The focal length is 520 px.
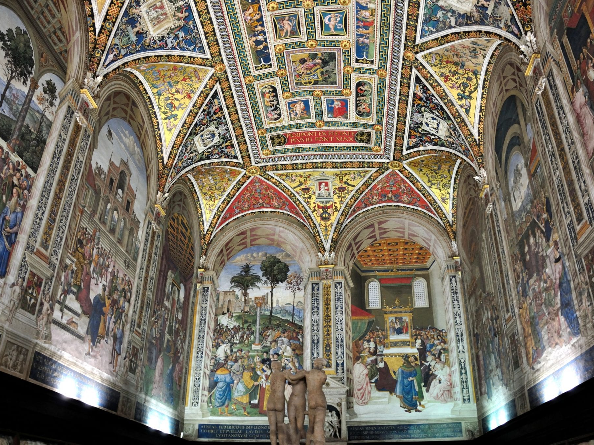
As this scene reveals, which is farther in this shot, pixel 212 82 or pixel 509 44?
pixel 212 82

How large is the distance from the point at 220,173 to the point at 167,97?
389cm

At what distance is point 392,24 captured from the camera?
11497mm

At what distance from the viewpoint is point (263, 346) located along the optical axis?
1698 cm

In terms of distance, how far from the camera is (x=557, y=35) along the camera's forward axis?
820 cm

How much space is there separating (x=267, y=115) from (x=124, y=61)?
4388 millimetres

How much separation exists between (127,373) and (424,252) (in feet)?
38.3

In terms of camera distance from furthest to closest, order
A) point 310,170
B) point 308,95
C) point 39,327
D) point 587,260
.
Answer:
1. point 310,170
2. point 308,95
3. point 39,327
4. point 587,260

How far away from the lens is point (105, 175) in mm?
11219

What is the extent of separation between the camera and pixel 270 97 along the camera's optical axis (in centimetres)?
1383

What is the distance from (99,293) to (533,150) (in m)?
8.92

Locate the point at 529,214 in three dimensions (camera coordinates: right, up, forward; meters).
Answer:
(4.37, 0.15, 9.66)

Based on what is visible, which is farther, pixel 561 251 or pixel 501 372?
pixel 501 372

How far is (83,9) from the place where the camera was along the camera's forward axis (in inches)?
388

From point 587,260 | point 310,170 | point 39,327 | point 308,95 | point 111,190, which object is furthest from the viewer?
point 310,170

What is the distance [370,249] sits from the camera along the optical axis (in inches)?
774

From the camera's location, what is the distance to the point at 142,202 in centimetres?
1313

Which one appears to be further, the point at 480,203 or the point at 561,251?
the point at 480,203

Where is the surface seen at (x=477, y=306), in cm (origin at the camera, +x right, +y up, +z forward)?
(502, -235, 1433)

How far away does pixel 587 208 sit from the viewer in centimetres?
708

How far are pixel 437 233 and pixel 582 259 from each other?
996 centimetres

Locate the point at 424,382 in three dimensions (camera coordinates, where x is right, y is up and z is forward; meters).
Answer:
(4.00, -5.03, 16.23)

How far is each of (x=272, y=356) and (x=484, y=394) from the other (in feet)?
21.5
